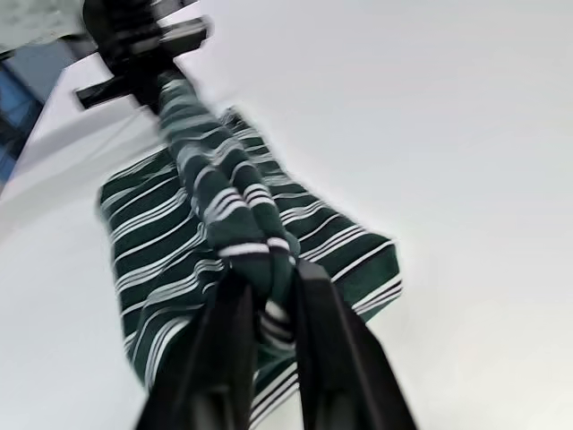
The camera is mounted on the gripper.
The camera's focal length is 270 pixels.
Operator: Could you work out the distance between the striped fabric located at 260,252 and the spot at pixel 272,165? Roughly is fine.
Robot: Around 15cm.
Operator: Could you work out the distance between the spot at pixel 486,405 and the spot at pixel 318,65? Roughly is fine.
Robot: Around 30cm.
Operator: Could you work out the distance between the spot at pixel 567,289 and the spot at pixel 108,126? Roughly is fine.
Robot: Around 45cm.
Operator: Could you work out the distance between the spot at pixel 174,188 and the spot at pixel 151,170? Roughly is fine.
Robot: Around 4cm.
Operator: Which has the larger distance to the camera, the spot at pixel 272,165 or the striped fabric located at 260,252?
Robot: The spot at pixel 272,165.
